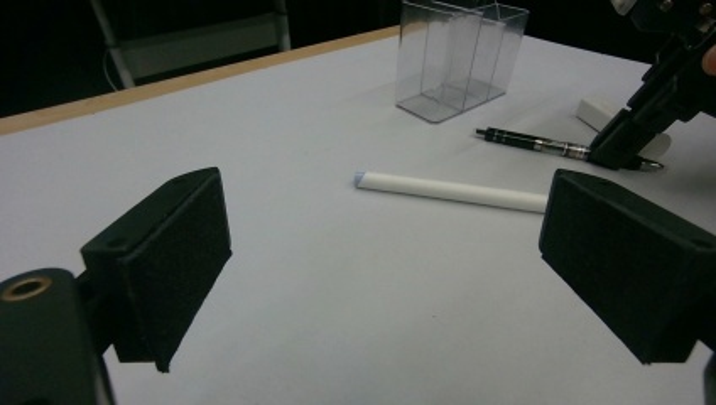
1. What is the distance between the camera and the surface at (92, 157)? Tell me briefly.
Roughly 12.4 in from the viewpoint.
2. How far is the surface at (423, 265) away from the surface at (463, 367)? Tell me briefly.
I get 2.5 in.
3. how much behind the surface at (292, 287) is the surface at (554, 105)
Tell me briefly.
Something like 7.3 in.
4. I want to know how far the surface at (564, 270) is from the camera. Tell me briefly.
I'd say 3.7 in.
5. Between the surface at (92, 157) and the surface at (465, 318), how far is it? Tell me briefly.
Somewhere around 12.9 in.
6. What depth would a depth sensor at the camera report for the surface at (463, 367)? Tell me briefly.
Looks like 6.9 in.
